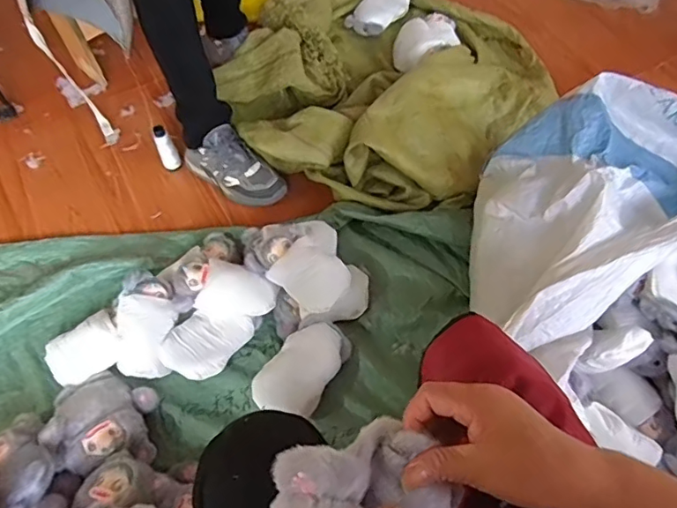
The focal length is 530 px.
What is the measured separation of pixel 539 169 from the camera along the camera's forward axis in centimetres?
91.1

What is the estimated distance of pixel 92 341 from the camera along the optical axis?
37.01 inches

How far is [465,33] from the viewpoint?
4.527 feet

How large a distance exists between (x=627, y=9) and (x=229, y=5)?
104.6cm

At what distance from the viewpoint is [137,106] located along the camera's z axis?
51.75 inches

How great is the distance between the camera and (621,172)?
846 mm

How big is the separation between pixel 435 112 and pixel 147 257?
63.5 centimetres

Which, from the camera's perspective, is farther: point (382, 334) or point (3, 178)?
point (3, 178)

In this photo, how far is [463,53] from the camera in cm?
123.8

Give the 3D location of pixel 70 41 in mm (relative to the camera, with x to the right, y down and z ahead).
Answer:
(-631, -499, 1298)

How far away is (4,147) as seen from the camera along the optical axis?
1.265m

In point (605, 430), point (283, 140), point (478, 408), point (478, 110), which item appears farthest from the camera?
point (478, 110)

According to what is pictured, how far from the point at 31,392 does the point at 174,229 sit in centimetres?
39.8

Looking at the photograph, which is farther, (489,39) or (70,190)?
(489,39)

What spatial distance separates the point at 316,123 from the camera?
1067mm

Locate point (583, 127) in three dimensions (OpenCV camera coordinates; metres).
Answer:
(0.410, -0.212, 0.876)

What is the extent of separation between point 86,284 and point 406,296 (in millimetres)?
612

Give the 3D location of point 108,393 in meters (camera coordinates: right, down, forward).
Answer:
(-0.384, 0.235, 0.905)

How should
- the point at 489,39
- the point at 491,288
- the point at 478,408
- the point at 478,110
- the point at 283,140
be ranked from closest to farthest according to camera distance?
the point at 478,408, the point at 491,288, the point at 283,140, the point at 478,110, the point at 489,39

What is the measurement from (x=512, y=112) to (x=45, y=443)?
1.076 meters

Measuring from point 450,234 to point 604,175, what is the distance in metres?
0.317

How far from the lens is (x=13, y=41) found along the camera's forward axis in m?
1.420

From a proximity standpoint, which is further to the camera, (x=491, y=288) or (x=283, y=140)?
(x=283, y=140)
